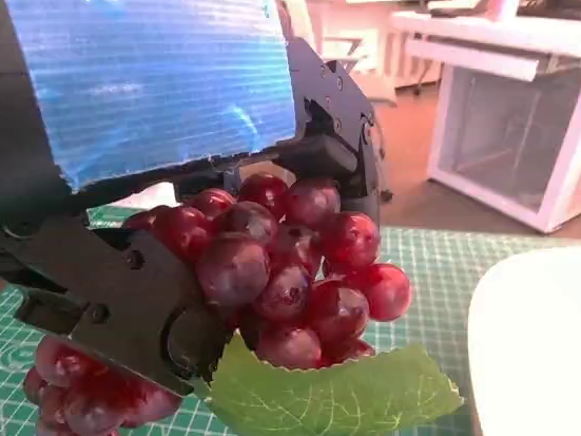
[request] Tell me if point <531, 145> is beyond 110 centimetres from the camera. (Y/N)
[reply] Y
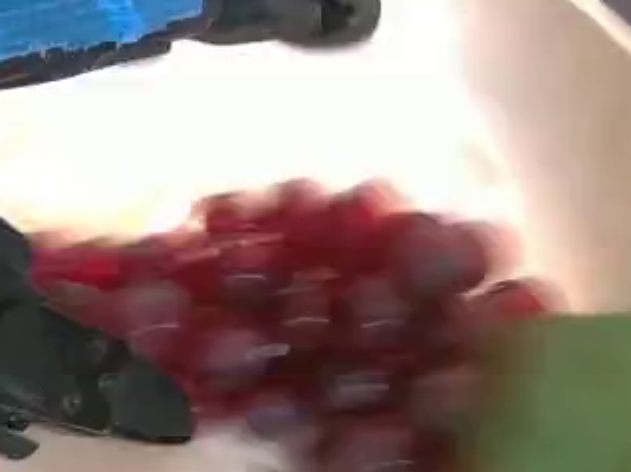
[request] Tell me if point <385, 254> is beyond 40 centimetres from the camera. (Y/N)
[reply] N
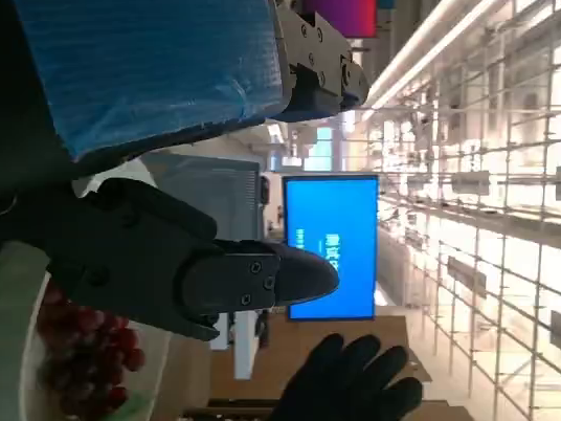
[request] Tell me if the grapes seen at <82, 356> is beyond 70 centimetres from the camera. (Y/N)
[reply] N
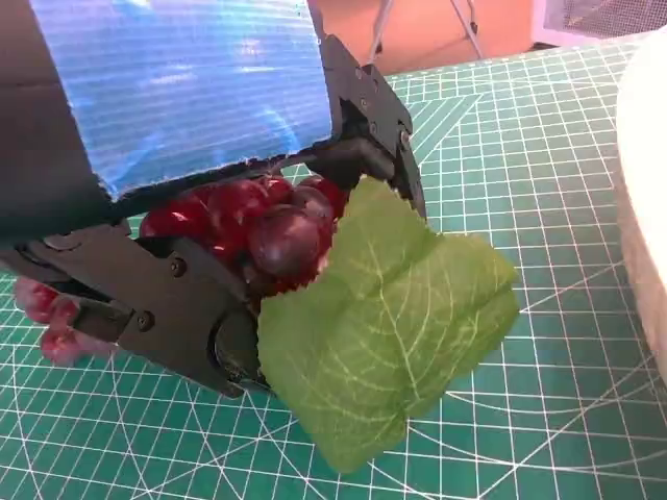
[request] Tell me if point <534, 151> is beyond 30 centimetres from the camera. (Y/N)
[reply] N
